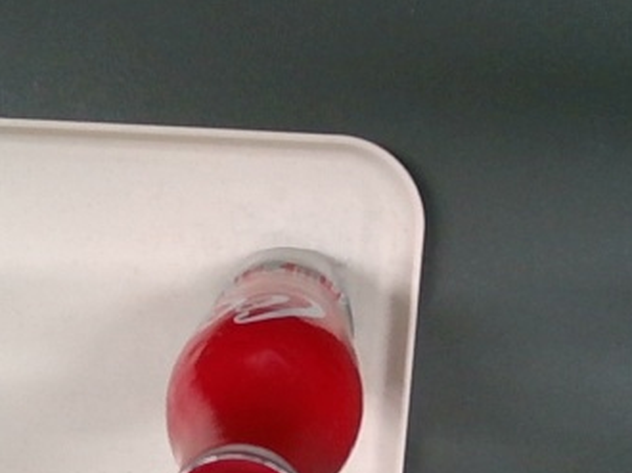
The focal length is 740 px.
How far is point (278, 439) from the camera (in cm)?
15.8
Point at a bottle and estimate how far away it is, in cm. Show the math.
Position in the image: (265, 383)
Edge pixels: (168, 433), (349, 454)
Size in pixels = √((349 - 168)² + (454 - 433)²) = 182 px
Real size ≈ 4.3 cm
Depth = focal length × real size / size in pixels = 740 × 4.3 / 182 = 17.5 cm
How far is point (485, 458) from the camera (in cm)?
31.3
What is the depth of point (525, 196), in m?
0.295
